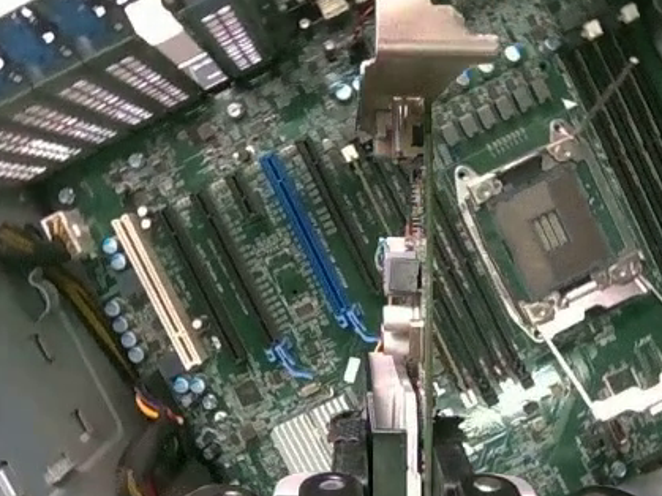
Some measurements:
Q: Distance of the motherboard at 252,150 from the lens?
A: The depth is 33.0 centimeters.
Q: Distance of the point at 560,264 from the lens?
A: The depth is 32.2 centimeters.
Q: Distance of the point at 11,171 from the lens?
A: The depth is 30.0 centimeters.
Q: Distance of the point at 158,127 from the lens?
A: The depth is 33.2 centimeters.
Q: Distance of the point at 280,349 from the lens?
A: The depth is 32.2 centimeters.
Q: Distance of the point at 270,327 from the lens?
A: The depth is 32.5 centimeters.
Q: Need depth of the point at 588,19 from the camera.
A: The depth is 31.6 centimeters.
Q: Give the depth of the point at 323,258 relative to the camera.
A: Estimated at 32.1 centimeters.
